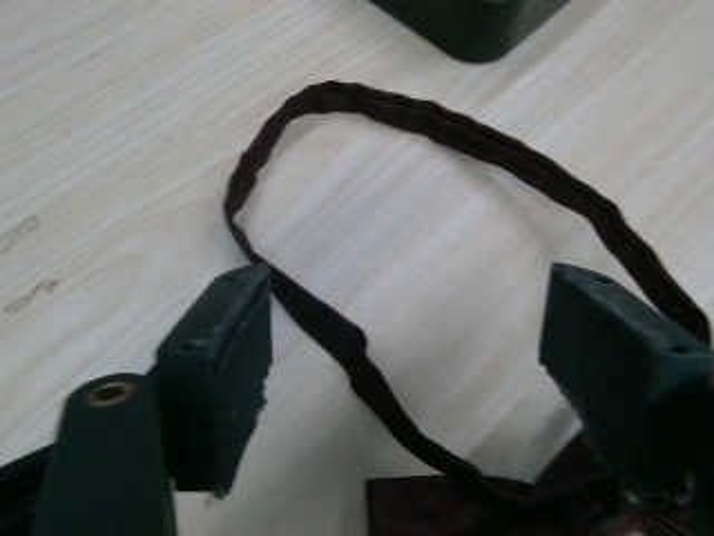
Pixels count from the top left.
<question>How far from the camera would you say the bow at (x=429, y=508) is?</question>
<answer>The bow at (x=429, y=508) sits about 13.0 cm away.</answer>
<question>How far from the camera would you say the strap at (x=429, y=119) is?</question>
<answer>The strap at (x=429, y=119) sits about 18.2 cm away.</answer>
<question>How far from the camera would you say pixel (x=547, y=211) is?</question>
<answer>Pixel (x=547, y=211) sits about 17.3 cm away.</answer>
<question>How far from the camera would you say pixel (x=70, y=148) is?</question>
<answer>Pixel (x=70, y=148) sits about 18.5 cm away.</answer>
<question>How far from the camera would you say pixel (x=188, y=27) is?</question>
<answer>Pixel (x=188, y=27) sits about 20.9 cm away.</answer>
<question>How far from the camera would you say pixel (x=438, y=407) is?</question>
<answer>Pixel (x=438, y=407) sits about 14.7 cm away.</answer>
